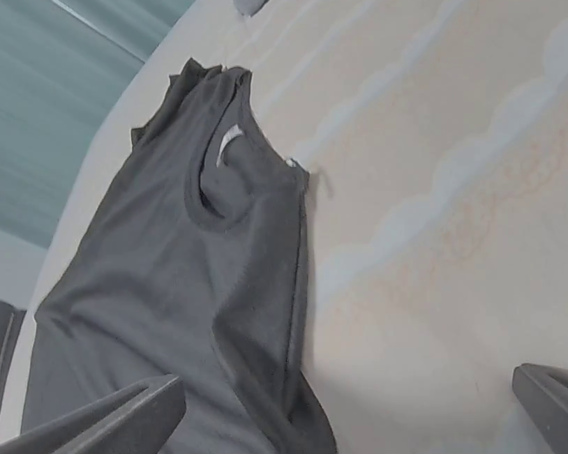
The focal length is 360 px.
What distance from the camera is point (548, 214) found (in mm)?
84

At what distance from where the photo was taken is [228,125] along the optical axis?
279 millimetres

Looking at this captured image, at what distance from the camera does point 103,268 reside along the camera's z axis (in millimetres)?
374

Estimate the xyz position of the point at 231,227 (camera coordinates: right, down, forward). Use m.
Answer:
(-0.029, 0.000, 0.201)

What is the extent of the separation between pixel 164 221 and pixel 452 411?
25.4 cm

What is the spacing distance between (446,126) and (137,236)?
290 millimetres

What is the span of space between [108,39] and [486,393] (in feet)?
6.304

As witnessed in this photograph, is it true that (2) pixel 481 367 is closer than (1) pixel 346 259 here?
Yes

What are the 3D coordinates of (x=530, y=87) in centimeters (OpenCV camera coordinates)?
(8.3, -4.7, 10.0)

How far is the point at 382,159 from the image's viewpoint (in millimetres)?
143

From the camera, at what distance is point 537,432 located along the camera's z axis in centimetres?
6.8

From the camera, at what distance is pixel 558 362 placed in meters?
0.069

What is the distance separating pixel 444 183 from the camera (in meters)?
0.115

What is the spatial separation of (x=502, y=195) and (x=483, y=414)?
6.3 centimetres

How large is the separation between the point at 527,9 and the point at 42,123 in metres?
2.232

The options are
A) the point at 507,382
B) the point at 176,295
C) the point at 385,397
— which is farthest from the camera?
the point at 176,295

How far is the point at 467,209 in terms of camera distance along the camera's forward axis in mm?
105

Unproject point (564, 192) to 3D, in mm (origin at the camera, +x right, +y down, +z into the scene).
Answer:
(78, -9, 82)

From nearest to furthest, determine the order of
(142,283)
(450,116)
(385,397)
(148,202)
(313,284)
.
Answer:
(385,397)
(450,116)
(313,284)
(142,283)
(148,202)

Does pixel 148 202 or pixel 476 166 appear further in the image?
pixel 148 202

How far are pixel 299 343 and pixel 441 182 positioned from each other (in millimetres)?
78

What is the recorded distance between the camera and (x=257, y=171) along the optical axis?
20.7cm

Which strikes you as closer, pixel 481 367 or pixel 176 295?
pixel 481 367
